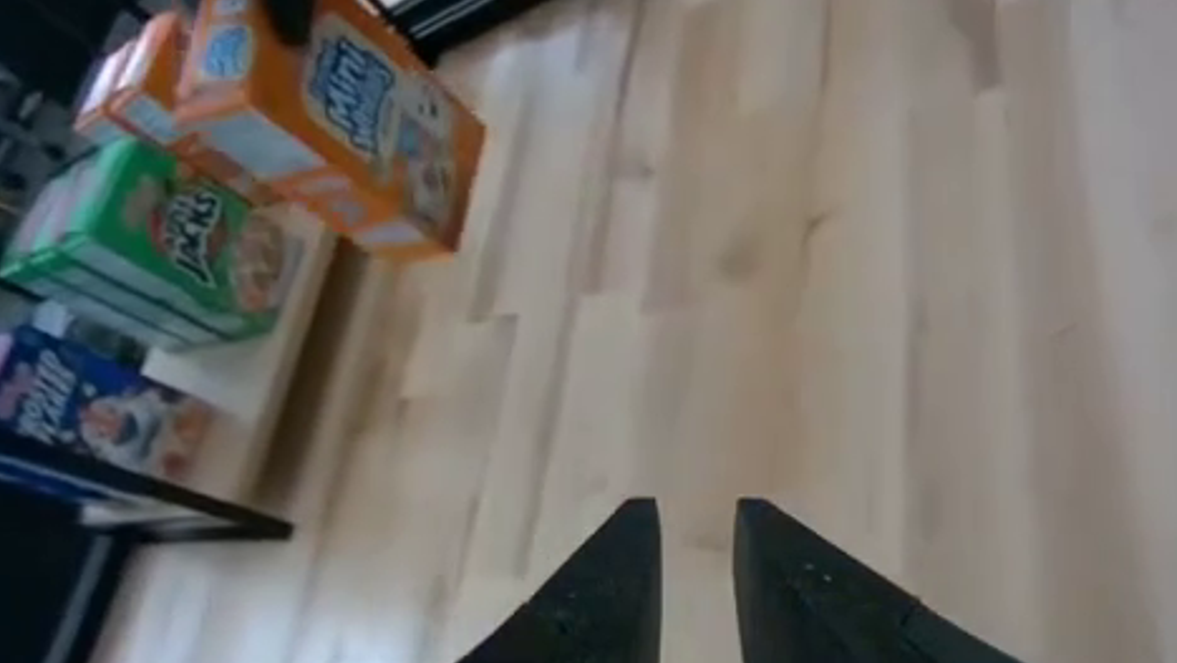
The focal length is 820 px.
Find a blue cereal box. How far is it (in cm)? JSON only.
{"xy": [23, 384], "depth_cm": 45.5}
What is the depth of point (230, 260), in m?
0.52
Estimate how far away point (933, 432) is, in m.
0.30
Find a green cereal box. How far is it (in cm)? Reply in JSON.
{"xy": [142, 245], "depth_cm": 48.0}
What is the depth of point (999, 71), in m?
0.36
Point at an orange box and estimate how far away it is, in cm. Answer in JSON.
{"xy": [338, 119], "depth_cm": 31.9}
